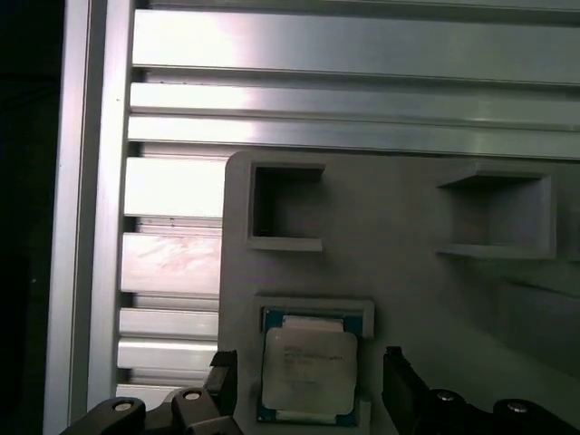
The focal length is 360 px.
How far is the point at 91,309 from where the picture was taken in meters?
0.188

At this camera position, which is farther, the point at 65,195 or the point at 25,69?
the point at 25,69

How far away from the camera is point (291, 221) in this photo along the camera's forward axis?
18.3cm

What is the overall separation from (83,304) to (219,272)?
0.074m

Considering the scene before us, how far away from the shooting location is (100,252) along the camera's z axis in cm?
18.9

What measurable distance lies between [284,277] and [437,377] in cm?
9.2

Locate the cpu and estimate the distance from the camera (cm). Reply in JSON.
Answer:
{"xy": [308, 368], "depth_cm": 16.5}

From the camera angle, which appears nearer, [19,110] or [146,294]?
[146,294]

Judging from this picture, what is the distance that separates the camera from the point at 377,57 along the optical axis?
19.1 centimetres

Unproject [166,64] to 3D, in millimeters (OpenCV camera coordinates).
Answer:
(-65, -84, 191)

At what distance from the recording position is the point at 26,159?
1.021m

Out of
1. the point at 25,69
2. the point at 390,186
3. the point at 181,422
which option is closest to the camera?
the point at 181,422

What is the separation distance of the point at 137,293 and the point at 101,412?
0.325 ft

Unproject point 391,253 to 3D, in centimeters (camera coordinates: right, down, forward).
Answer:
(5.2, 1.6, 18.2)

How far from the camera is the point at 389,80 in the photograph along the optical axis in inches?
7.54

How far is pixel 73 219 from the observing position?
0.617 ft

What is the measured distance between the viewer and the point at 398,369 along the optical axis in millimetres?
129

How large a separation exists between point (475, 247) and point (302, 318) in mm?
82
